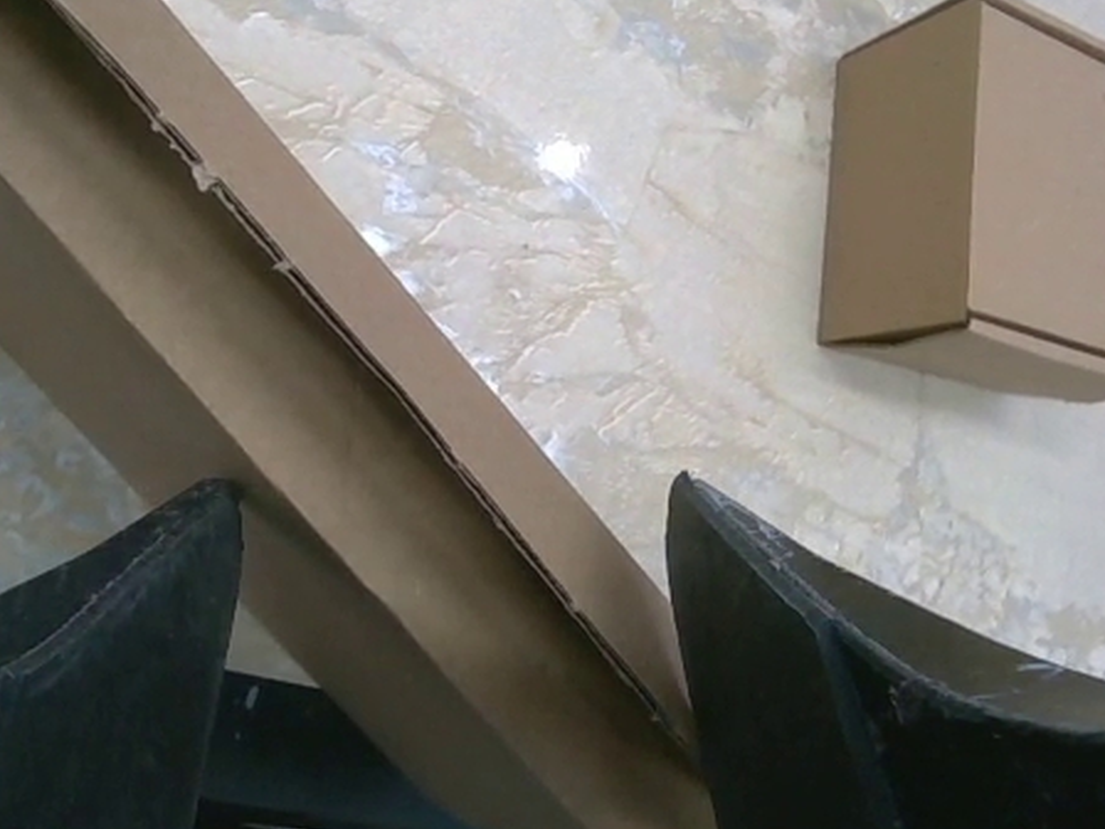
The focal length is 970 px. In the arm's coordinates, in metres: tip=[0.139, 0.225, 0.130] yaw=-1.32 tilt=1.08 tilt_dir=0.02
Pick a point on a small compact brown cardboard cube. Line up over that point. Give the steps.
Small compact brown cardboard cube: at (997, 218)
Going straight down, the gripper lands at: (451, 504)
Offset right in the image: about 0.208 m
Offset up in the image: about 0.093 m
Image right, in the arm's axes = (cos(yaw), sin(yaw)) = (cos(-1.32), sin(-1.32)) = (0.248, -0.969)
Image up, in the arm's axes = (-sin(yaw), cos(yaw)) = (0.969, 0.248)
Move = offset right * image right + offset up * image up = 0.208 * (0.248, -0.969) + 0.093 * (0.969, 0.248) = (0.142, -0.178) m
New position = tip + move = (0.139, 0.225) + (0.142, -0.178) = (0.281, 0.047) m
Length of the move = sqrt(0.142^2 + (-0.178)^2) = 0.228 m
Lined up before moving (within 0.02 m)? 0.228 >= 0.02, so no
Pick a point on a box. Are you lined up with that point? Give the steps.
Box: at (87, 181)
Going straight down, the gripper lands at: (451, 504)
Offset right in the image: about -0.055 m
Offset up in the image: about 0.040 m
Image right, in the arm's axes = (cos(yaw), sin(yaw)) = (cos(-1.32), sin(-1.32)) = (0.248, -0.969)
Image up, in the arm's axes = (-sin(yaw), cos(yaw)) = (0.969, 0.248)
Move = offset right * image right + offset up * image up = -0.055 * (0.248, -0.969) + 0.040 * (0.969, 0.248) = (0.025, 0.063) m
New position = tip + move = (0.139, 0.225) + (0.025, 0.063) = (0.164, 0.288) m
Length of the move = sqrt(0.025^2 + 0.063^2) = 0.068 m
Lined up (within 0.02 m)? 0.068 >= 0.02, so no
